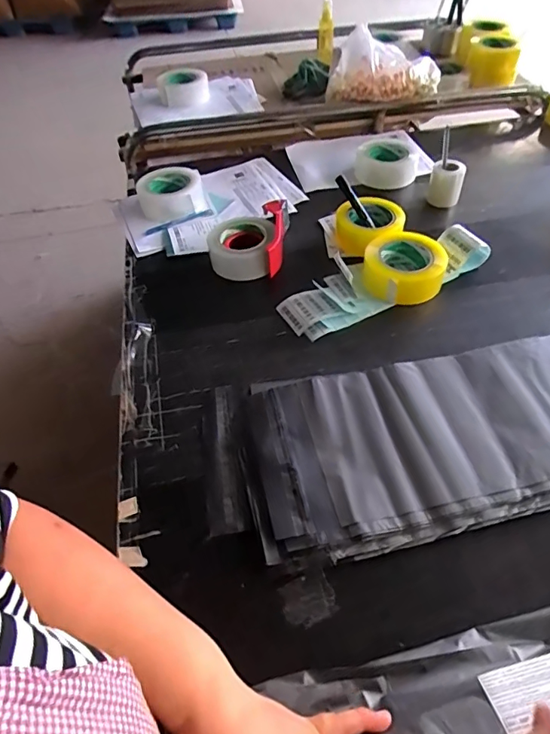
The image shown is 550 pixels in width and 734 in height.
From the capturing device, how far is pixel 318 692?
384 millimetres

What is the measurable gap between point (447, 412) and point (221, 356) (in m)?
0.310

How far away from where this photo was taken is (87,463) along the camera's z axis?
144.3cm

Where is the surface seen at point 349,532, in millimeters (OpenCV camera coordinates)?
(77, 172, 496)

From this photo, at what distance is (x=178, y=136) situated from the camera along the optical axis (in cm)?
105.1

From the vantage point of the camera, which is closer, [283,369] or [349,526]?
[349,526]

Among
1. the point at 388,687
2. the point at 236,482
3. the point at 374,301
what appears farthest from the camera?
the point at 374,301

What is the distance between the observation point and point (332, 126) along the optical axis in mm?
1094

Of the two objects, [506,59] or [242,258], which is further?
[506,59]

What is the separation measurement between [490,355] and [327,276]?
0.276 m

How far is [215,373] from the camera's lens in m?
0.655

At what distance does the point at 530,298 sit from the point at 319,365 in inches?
13.90

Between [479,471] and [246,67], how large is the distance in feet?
3.835

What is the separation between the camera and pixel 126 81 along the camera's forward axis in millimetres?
1309

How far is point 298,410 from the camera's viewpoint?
1.967ft

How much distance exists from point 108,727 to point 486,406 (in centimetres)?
51.3

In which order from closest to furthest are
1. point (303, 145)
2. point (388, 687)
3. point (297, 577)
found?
point (388, 687)
point (297, 577)
point (303, 145)

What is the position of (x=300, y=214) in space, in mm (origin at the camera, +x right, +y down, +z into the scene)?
(49, -294, 921)

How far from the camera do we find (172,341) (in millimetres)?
712

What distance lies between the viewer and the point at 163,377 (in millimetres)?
660

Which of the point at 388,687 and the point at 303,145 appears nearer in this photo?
the point at 388,687

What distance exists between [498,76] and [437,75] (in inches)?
9.98

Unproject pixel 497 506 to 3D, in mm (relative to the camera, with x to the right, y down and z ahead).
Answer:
(239, 149, 513)
